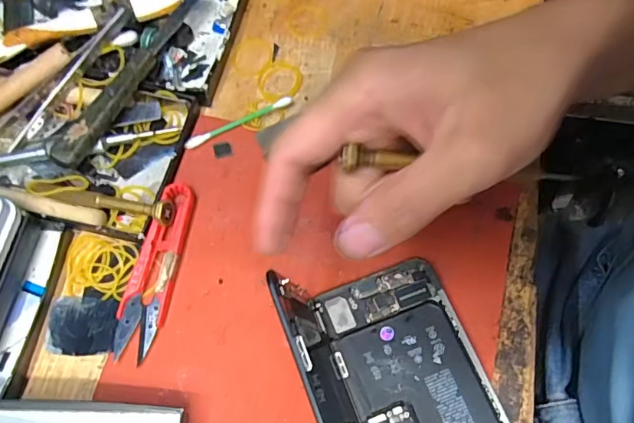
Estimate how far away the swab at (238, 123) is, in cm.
29.8
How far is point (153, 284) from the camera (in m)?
0.26
